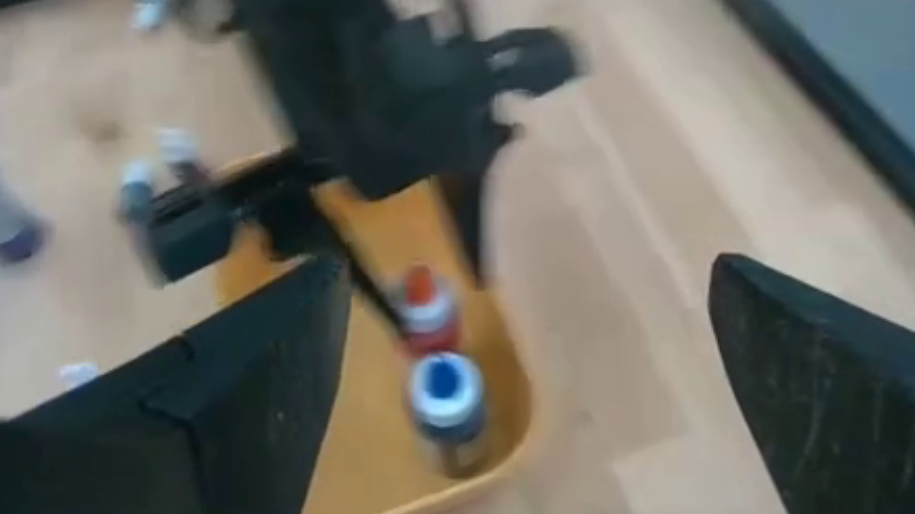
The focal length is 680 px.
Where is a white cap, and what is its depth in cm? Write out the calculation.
Position in the image: (443, 377)
Endpoints: (440, 355), (452, 425)
Apparent span = sqrt((452 - 440)**2 + (425 - 355)**2) = 71 px
Real span ~ 2.8 cm
Distance from the camera = focal length * real span / apparent span = 680 * 2.8 / 71 = 26.8 cm
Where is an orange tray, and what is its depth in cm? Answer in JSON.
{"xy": [377, 485], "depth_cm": 34.5}
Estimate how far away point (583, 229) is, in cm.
43.2
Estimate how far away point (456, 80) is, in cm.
23.4
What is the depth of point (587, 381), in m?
0.373
